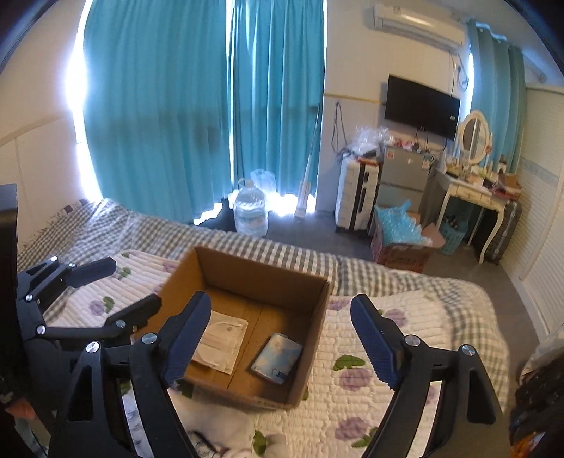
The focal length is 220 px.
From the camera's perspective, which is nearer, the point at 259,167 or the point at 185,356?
the point at 185,356

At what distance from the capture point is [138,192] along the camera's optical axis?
1.121 meters

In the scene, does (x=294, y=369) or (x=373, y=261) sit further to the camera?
(x=373, y=261)

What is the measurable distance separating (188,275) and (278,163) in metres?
1.951

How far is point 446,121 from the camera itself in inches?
50.85

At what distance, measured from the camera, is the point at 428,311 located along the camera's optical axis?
0.305m

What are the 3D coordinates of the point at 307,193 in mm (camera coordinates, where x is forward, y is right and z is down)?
(2052, 249, -416)

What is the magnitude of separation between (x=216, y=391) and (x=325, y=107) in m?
2.029

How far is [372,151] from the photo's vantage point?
4.731 feet

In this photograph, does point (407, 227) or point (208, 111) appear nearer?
point (407, 227)

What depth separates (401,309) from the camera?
13.10 inches

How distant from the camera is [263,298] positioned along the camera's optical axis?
1.204 ft

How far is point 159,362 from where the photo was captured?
2.59 inches

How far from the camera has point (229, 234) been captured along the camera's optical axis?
53.4 cm

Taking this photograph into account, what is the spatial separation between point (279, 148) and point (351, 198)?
0.875 metres

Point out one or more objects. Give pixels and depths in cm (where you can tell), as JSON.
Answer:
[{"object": "white face mask", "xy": [221, 338], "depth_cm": 29.6}, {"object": "water bottle", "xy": [250, 211]}, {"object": "suitcase", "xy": [356, 194], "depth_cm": 158.6}, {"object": "quilt", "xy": [335, 387], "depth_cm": 26.2}, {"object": "dressing table", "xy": [469, 197]}, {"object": "open cardboard box", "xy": [261, 278], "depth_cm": 33.2}]

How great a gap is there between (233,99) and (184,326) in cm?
221.6

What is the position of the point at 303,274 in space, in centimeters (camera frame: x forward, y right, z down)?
(30.2, 3.2, 5.3)
